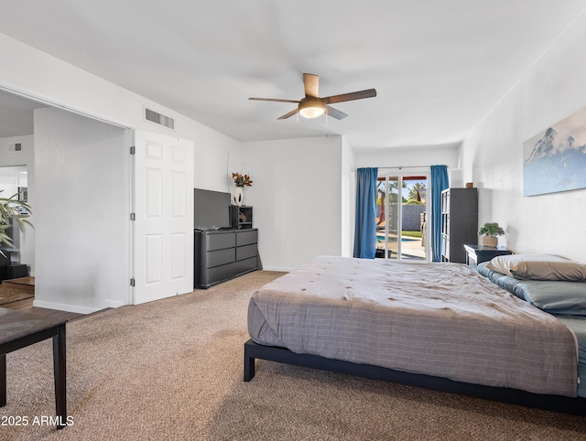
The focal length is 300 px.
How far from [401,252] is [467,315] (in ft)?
19.5

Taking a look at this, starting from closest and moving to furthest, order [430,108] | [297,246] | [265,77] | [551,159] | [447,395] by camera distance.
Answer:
[447,395]
[551,159]
[265,77]
[430,108]
[297,246]

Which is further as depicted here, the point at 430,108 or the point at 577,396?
the point at 430,108

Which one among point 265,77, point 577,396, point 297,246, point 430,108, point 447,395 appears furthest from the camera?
point 297,246

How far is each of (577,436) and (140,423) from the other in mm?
2184

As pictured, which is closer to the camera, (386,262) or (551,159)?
(551,159)

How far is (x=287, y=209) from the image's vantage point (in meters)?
5.86

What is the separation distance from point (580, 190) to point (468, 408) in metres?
1.78

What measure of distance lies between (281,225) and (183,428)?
178 inches

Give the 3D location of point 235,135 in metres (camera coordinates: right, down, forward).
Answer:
(-1.09, -1.62, 5.64)

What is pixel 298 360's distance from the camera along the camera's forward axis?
6.03ft

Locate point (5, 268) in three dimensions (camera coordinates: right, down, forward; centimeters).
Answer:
(-510, 85, 525)

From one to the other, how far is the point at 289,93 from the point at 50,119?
10.4 ft

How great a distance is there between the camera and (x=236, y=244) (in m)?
5.18

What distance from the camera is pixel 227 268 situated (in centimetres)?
493

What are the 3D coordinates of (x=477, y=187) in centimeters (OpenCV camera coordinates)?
(299, -54, 478)

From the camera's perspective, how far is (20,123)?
460 centimetres

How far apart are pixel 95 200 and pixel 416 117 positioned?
4.67 metres

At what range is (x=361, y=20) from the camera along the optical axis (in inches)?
88.6

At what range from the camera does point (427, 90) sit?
3.54m

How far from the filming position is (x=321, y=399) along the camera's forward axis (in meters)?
1.75

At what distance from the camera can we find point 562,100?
2.40 meters

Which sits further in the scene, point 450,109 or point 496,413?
point 450,109
